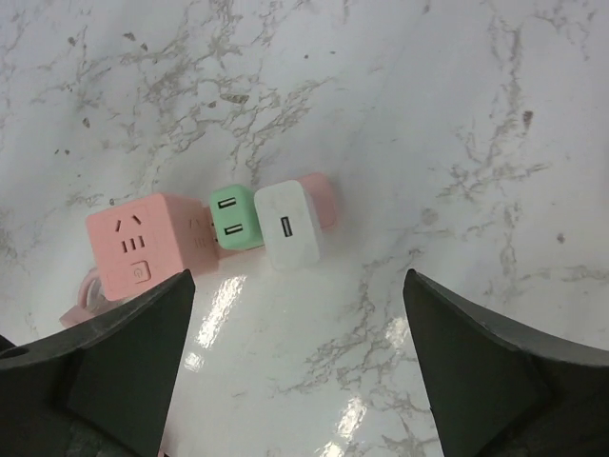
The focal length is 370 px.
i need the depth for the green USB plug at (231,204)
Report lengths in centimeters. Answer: 24.5
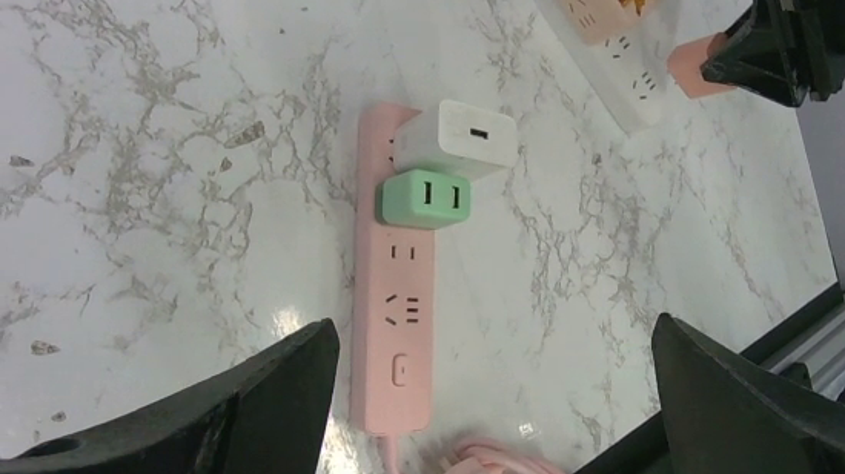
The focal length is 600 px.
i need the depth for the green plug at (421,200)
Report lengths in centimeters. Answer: 32.9
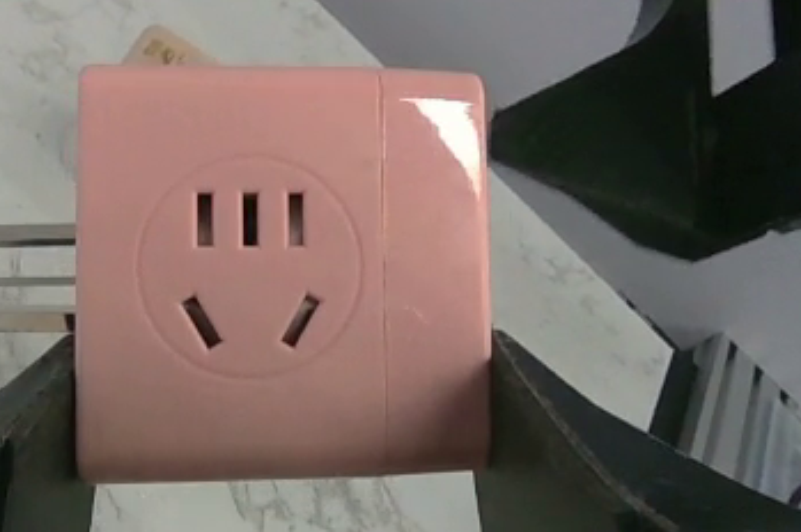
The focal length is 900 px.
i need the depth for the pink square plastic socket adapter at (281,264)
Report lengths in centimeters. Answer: 12.4
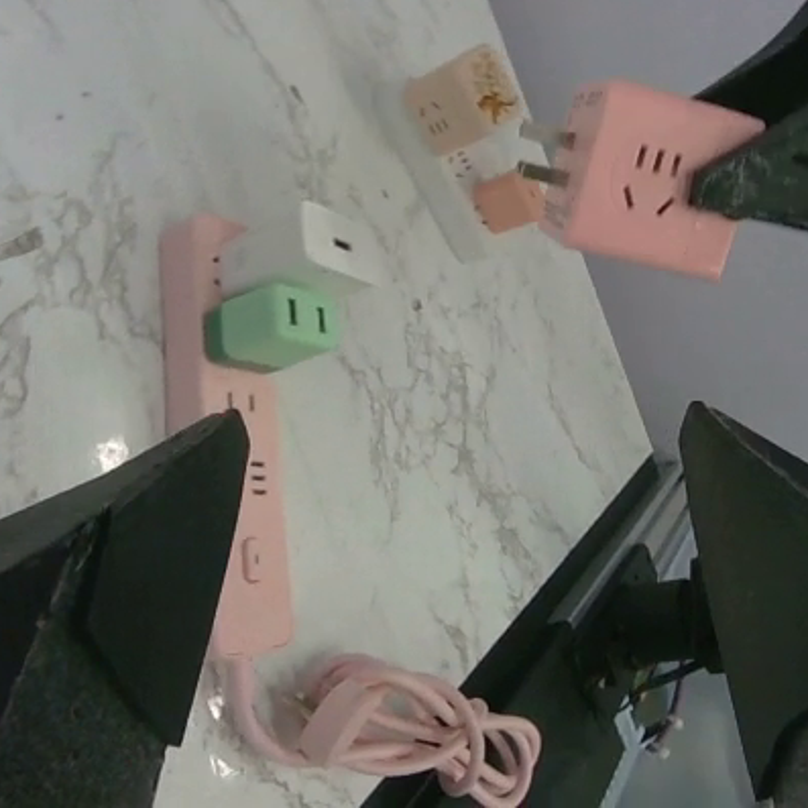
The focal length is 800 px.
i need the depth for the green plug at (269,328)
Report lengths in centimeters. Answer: 33.8
